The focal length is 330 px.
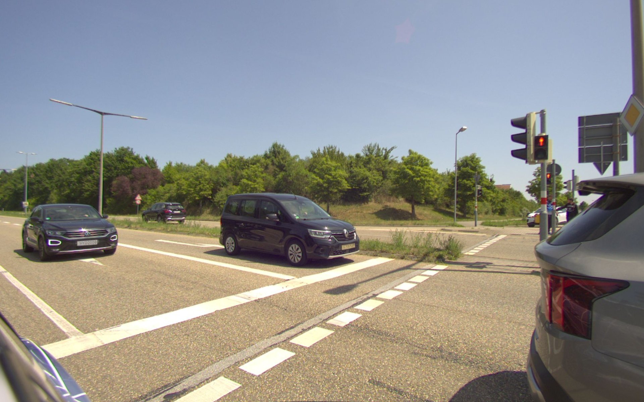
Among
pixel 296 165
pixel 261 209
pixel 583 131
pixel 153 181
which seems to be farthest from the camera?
pixel 153 181

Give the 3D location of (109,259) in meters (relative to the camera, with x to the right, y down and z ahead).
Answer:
(-5.61, 1.58, 9.07)

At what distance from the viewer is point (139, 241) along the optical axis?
46.3 ft

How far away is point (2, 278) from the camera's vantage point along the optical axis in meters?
6.80

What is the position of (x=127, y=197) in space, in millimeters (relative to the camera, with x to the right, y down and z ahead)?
(-34013, -371, 60157)

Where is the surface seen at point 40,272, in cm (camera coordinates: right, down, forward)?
(-609, 155, 736)

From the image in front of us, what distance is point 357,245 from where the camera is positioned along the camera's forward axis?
8280 mm

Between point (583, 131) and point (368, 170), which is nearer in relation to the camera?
point (583, 131)

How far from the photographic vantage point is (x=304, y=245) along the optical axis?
783 centimetres

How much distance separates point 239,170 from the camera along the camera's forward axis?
152 ft

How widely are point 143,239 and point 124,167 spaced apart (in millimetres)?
52485

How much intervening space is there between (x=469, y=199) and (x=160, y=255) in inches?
1467

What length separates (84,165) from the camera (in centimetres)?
7014

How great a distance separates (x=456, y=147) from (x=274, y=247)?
868 inches

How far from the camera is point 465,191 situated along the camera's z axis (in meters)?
39.7

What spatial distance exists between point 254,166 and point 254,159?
3.43 feet

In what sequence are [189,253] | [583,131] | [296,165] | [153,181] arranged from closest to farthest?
[189,253]
[583,131]
[296,165]
[153,181]

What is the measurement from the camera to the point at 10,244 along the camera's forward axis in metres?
13.2

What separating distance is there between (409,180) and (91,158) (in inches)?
2692

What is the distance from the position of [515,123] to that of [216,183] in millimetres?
41940

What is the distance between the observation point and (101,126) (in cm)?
2716

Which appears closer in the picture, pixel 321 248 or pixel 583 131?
pixel 321 248

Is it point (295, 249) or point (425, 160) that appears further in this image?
point (425, 160)
